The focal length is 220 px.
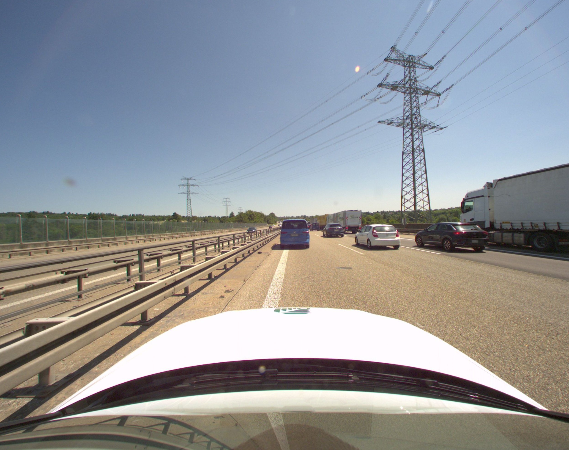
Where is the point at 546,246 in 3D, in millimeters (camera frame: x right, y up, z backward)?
(12568, -1007, -10365)

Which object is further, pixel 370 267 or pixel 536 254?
pixel 536 254

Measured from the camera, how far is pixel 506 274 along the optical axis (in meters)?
6.16

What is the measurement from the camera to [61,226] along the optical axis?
23520mm

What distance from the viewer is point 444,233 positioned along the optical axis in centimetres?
1181

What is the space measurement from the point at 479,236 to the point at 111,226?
3771 cm

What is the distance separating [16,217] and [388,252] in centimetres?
2992

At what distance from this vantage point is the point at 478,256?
9424mm

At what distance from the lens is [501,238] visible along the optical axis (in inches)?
495

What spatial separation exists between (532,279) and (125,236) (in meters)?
39.0

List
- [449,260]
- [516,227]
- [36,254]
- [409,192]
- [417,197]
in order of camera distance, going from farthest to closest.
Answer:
1. [409,192]
2. [417,197]
3. [36,254]
4. [516,227]
5. [449,260]

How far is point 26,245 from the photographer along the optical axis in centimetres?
2021

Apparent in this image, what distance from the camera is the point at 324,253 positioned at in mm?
11460

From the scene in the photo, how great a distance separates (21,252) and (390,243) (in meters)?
28.3

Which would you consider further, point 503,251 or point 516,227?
point 516,227

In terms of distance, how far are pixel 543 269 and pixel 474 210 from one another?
375 inches

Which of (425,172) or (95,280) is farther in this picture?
(425,172)

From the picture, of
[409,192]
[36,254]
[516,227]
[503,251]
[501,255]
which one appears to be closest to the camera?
[501,255]

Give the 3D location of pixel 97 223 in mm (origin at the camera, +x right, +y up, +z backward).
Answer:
(-23077, 158, -28043)

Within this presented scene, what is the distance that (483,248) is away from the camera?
36.5 ft

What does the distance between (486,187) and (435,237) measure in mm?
5264

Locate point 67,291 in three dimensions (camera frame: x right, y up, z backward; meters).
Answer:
(-5.63, -1.70, -5.94)

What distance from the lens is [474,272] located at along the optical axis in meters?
6.58
